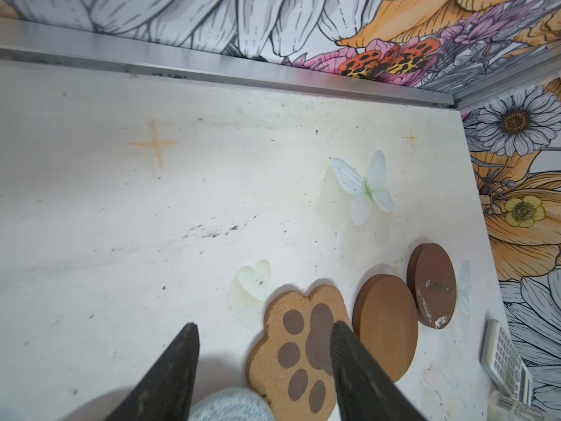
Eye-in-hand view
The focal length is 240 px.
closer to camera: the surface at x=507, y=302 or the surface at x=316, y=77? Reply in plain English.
The surface at x=316, y=77 is the nearer one.
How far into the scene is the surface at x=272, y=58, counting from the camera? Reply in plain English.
271 millimeters or so.
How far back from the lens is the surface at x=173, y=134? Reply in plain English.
Its depth is about 189 millimeters.
